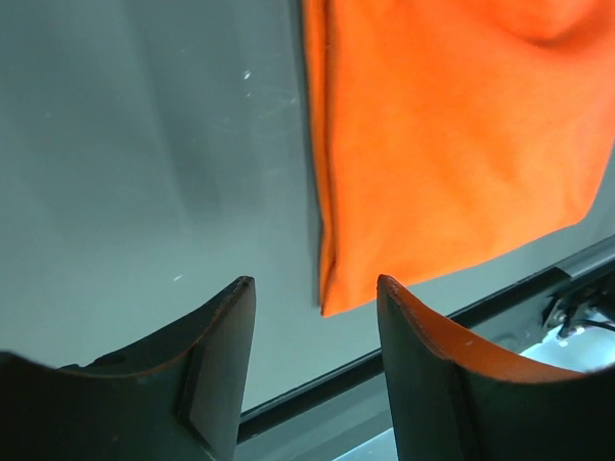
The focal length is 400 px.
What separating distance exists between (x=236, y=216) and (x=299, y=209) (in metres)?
0.031

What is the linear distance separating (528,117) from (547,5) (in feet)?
0.147

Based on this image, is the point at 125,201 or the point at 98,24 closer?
the point at 98,24

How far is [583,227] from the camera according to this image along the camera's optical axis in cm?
35.6

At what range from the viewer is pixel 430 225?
8.53 inches

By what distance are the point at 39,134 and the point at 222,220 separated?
72mm

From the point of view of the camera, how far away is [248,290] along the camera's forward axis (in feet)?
0.438

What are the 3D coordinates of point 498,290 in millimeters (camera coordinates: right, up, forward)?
(174, -55, 358)

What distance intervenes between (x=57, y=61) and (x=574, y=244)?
41.8 centimetres

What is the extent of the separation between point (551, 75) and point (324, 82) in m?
0.103

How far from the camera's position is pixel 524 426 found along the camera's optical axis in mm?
49

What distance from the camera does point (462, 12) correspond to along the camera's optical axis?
0.470 feet

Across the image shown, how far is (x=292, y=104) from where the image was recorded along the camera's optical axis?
15.6 cm

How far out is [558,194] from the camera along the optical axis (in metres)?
0.239

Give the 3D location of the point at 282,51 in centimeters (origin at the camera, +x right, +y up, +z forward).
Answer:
(-0.9, 6.4, 14.2)

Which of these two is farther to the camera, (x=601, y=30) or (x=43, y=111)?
(x=601, y=30)

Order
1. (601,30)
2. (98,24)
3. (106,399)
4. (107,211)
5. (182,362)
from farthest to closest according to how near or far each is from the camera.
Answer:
(601,30), (107,211), (98,24), (182,362), (106,399)

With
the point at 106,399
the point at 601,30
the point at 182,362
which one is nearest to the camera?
the point at 106,399

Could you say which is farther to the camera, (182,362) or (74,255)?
(74,255)

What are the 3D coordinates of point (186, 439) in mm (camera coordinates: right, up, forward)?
(-23, -39, 74)

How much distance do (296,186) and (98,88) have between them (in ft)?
0.282

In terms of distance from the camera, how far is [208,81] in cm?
13.7

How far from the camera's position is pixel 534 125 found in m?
0.186
